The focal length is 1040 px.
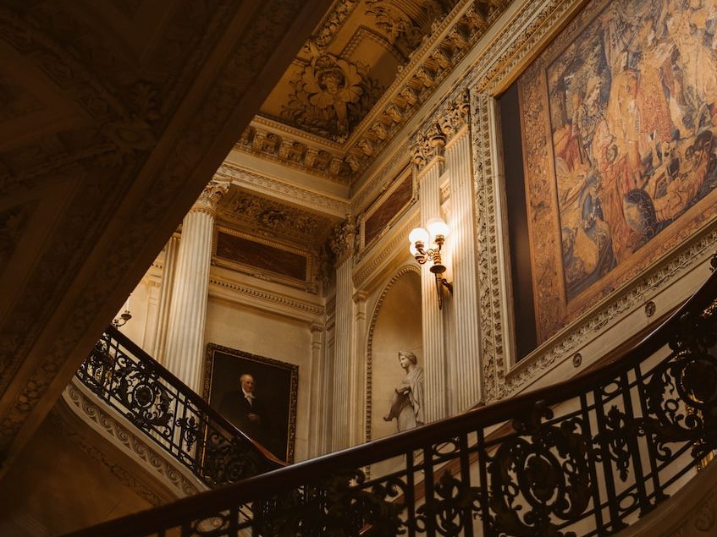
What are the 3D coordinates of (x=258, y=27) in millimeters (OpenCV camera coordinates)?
(-435, -1052, 4538)

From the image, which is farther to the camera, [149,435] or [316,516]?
[149,435]

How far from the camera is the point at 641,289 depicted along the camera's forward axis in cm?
729

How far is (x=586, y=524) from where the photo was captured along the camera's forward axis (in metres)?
6.93

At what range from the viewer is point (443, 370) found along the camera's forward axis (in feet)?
31.1

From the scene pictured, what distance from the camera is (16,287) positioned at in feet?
19.5

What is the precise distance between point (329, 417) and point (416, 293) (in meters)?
1.70

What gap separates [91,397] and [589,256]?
12.9ft

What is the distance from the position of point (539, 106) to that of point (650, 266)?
267cm

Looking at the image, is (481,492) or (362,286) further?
(362,286)

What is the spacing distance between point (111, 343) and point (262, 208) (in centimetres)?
442

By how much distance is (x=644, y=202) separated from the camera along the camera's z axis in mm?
7668

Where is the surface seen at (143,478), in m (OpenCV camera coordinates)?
(-1.62, 1.58, 7.86)

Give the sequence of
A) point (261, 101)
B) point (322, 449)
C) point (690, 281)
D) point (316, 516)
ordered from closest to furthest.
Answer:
point (316, 516) → point (261, 101) → point (690, 281) → point (322, 449)

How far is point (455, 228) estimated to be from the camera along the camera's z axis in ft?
32.7

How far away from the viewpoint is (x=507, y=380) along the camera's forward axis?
851 cm

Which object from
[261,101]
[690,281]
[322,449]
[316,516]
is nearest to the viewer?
[316,516]

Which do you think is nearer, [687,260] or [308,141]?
[687,260]

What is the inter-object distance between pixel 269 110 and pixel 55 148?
25.7ft

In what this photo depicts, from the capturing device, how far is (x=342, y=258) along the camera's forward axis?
1253 centimetres

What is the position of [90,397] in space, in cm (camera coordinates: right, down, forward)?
(-200, 97, 779)

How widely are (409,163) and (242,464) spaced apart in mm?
4270

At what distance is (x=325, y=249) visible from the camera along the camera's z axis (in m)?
13.1
